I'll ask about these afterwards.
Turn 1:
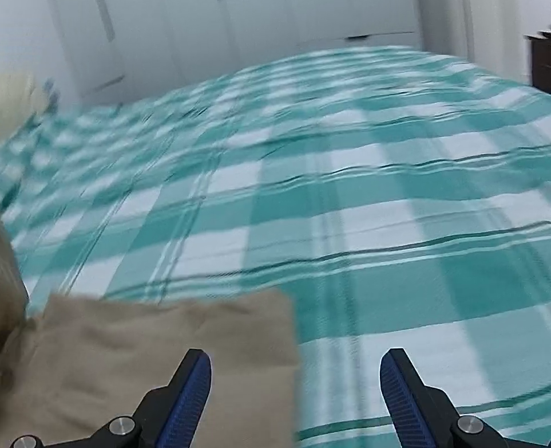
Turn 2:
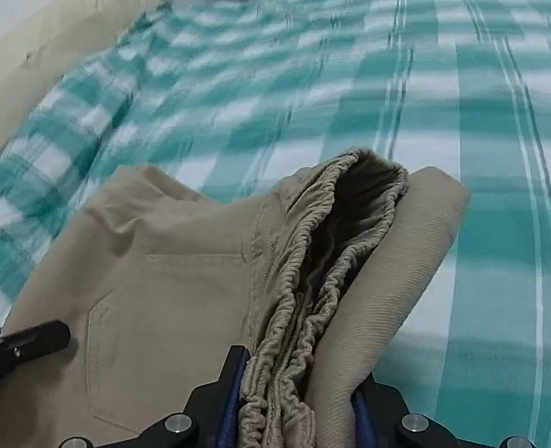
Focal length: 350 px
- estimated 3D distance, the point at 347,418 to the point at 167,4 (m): 1.66
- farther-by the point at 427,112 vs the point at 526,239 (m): 0.15
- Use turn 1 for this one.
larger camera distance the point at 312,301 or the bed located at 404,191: bed located at 404,191
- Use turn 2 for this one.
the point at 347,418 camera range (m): 0.08
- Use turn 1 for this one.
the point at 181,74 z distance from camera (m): 2.11
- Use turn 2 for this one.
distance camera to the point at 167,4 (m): 1.29
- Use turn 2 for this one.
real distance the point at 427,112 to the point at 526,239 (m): 0.22
